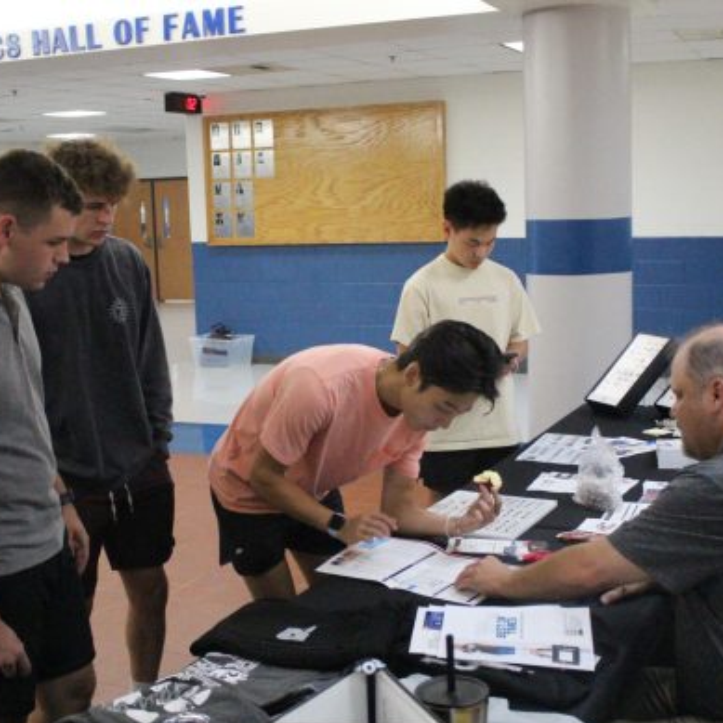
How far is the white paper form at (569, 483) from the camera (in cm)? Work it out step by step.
Endpoints: (531, 481), (631, 488)
Physical span ≈ 29.3 cm
Apparent span = √((631 - 531)² + (488 - 481)²) = 100 px
Focal length ≈ 1030 px
Depth = focal length × physical span / apparent span = 1030 × 29.3 / 100 = 301.8 cm
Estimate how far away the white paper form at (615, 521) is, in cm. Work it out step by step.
Endpoints: (577, 534), (649, 503)
Physical span ≈ 20.0 cm
Apparent span = √((649 - 577)² + (534 - 503)²) = 78 px
Depth = focal length × physical span / apparent span = 1030 × 20.0 / 78 = 264.1 cm
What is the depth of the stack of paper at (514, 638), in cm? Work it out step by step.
Endpoints: (412, 629), (593, 639)
Physical span ≈ 33.2 cm
Apparent span = √((593 - 412)² + (639 - 629)²) = 181 px
Depth = focal length × physical span / apparent span = 1030 × 33.2 / 181 = 188.9 cm
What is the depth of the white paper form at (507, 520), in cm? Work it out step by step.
Endpoints: (430, 507), (541, 519)
Physical span ≈ 29.1 cm
Apparent span = √((541 - 430)² + (519 - 507)²) = 112 px
Depth = focal length × physical span / apparent span = 1030 × 29.1 / 112 = 267.6 cm
